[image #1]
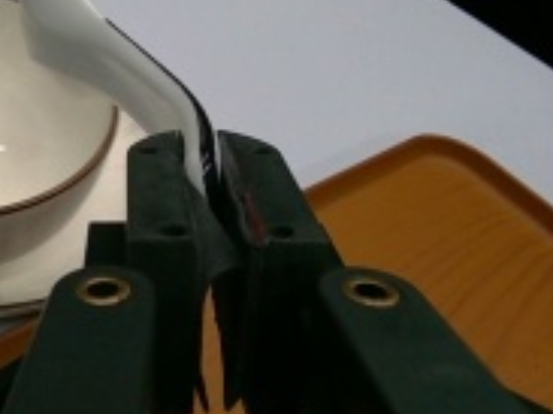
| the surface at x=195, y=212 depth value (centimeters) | 9.1 |
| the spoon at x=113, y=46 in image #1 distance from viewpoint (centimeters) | 13.6 |
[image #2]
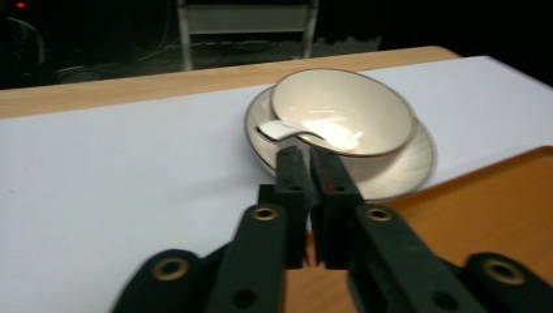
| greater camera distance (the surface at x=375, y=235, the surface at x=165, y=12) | surface at x=165, y=12 |
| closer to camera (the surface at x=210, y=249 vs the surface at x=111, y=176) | surface at x=210, y=249 |
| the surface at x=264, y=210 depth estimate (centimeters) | 7.3 |
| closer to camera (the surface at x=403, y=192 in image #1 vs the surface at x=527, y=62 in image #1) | surface at x=403, y=192 in image #1 |
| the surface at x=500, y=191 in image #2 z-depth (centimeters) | 27.3 |
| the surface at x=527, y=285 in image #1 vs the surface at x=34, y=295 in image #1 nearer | surface at x=34, y=295 in image #1 |
